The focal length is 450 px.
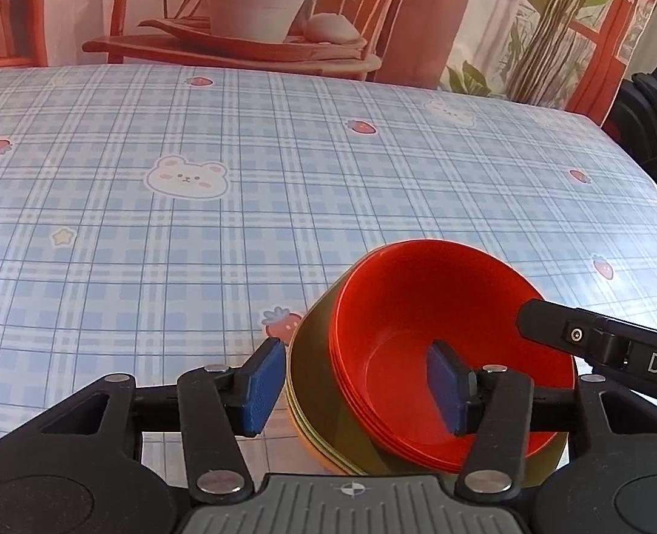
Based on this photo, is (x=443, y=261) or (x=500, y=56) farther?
(x=500, y=56)

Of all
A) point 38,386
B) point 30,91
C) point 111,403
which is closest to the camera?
point 111,403

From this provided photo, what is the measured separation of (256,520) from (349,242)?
0.281 meters

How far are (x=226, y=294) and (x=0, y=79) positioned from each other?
41.7 cm

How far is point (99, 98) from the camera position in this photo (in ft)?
1.301

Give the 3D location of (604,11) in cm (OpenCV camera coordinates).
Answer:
(50.3, -46.3, 61.9)

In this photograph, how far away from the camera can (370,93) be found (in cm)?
51.2

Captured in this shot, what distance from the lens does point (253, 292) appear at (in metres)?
0.281

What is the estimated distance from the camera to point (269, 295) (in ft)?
0.927

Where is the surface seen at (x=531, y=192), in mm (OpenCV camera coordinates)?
(208, -75, 429)

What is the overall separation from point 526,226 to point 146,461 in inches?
14.09

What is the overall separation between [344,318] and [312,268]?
0.125 m

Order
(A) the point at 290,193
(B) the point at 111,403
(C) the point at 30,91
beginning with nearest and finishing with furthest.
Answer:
1. (B) the point at 111,403
2. (A) the point at 290,193
3. (C) the point at 30,91

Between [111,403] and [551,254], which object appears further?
[551,254]

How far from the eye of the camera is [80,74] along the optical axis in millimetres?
425

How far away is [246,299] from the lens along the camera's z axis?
0.278 metres

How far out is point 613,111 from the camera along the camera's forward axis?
2.832ft

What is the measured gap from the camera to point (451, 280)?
0.211 meters

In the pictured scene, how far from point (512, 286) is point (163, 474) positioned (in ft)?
0.621

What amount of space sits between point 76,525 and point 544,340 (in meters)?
0.170

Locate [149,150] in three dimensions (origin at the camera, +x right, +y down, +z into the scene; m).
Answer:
(-0.152, -0.096, 0.355)

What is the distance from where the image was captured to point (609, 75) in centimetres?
71.6

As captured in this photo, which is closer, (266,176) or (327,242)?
(327,242)
